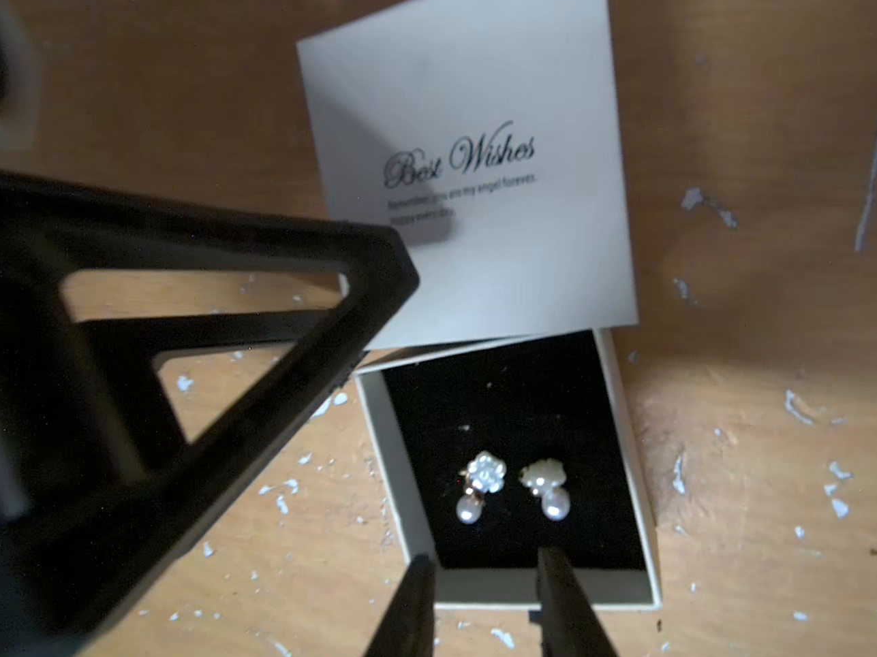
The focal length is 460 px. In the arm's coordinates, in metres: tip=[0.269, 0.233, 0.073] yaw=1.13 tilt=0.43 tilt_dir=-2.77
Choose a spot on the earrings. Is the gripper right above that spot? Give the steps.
Earrings: at (483, 472)
Where the gripper would land: (523, 469)
Error right in the picture ~ -0.013 m
Error up in the picture ~ -0.003 m
Picture right, in the arm's axes = (cos(yaw), sin(yaw)) = (cos(1.13), sin(1.13)) = (0.427, 0.904)
Picture up, in the arm's axes = (-sin(yaw), cos(yaw)) = (-0.904, 0.427)
Move = error right * picture right + error up * picture up = -0.013 * (0.427, 0.904) + (-0.003) * (-0.904, 0.427) = (-0.003, -0.013) m
Goal = tip + move = (0.269, 0.233) + (-0.003, -0.013) = (0.266, 0.220) m
Distance to move = sqrt((-0.003)**2 + (-0.013)**2) = 0.013 m
Lined up (within 0.02 m)? 0.013 < 0.02, so yes
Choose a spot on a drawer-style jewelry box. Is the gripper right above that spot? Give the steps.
Drawer-style jewelry box: at (508, 410)
Where the gripper would land: (523, 469)
Error right in the picture ~ -0.006 m
Error up in the picture ~ 0.017 m
Picture right, in the arm's axes = (cos(yaw), sin(yaw)) = (cos(1.13), sin(1.13)) = (0.427, 0.904)
Picture up, in the arm's axes = (-sin(yaw), cos(yaw)) = (-0.904, 0.427)
Move = error right * picture right + error up * picture up = -0.006 * (0.427, 0.904) + 0.017 * (-0.904, 0.427) = (-0.018, 0.002) m
Goal = tip + move = (0.269, 0.233) + (-0.018, 0.002) = (0.251, 0.235) m
Distance to move = sqrt((-0.018)**2 + 0.002**2) = 0.018 m
Lined up (within 0.02 m)? 0.018 < 0.02, so yes
